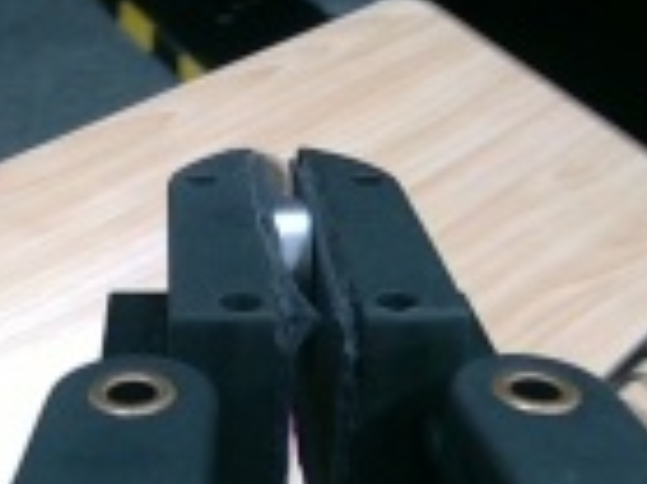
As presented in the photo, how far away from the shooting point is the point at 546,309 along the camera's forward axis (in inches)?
22.46

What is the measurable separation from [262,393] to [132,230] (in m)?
0.461

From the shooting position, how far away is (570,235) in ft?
2.032

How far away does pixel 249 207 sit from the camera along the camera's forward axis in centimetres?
10.4

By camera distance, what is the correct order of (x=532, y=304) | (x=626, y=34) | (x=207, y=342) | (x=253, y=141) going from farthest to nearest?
(x=626, y=34) > (x=253, y=141) > (x=532, y=304) > (x=207, y=342)

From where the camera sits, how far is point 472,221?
607 millimetres

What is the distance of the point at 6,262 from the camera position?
499mm

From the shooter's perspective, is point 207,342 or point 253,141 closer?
point 207,342

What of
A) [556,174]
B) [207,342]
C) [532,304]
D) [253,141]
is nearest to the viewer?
[207,342]

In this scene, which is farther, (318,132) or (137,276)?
(318,132)

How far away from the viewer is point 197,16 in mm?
1758

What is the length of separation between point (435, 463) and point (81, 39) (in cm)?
172.3

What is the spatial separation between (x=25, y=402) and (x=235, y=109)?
250 mm

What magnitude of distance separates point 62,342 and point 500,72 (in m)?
0.387

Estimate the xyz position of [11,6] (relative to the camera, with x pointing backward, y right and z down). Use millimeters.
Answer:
(-1729, -546, -411)

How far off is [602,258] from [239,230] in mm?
540

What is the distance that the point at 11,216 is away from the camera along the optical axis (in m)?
0.521

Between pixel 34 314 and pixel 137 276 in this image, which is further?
pixel 137 276

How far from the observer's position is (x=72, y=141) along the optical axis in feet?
1.872

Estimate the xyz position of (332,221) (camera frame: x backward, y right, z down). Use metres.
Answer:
(-0.102, 0.001, -0.002)

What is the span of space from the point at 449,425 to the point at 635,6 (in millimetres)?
1250

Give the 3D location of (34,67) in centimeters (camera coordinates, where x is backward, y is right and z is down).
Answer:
(-163.4, -47.7, -28.8)

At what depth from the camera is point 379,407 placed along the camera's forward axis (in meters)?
0.087
